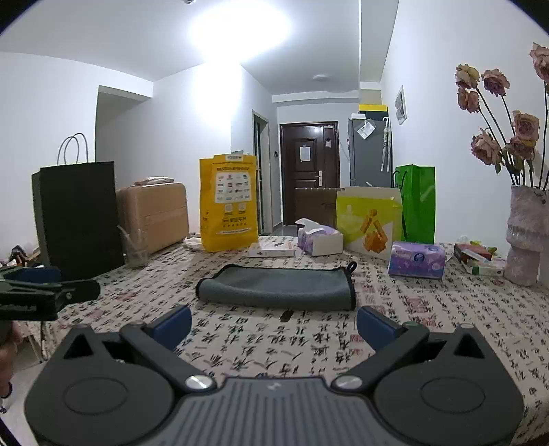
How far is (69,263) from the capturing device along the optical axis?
517 mm

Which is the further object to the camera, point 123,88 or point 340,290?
point 123,88

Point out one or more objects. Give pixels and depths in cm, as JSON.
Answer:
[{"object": "small dark strip", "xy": [286, 315], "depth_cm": 41.8}]

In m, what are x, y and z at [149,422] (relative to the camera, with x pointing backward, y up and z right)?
(-0.038, -0.036, -0.026)

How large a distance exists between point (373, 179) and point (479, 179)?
241.6 centimetres

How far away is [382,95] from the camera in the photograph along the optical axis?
3005 mm

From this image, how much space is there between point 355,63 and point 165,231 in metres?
3.608

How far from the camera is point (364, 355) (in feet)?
0.982

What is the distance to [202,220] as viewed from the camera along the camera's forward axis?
84.4cm

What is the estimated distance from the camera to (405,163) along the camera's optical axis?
7.396ft

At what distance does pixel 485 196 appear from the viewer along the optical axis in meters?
0.748

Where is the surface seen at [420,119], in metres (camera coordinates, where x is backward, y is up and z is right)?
(-1.505, 0.959, 1.083)

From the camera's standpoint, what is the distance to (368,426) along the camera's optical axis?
0.130 feet

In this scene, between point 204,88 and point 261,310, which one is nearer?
point 261,310

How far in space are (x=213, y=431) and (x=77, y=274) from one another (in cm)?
73.5

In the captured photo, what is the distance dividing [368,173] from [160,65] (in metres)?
3.207

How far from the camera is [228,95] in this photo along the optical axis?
279.5 cm
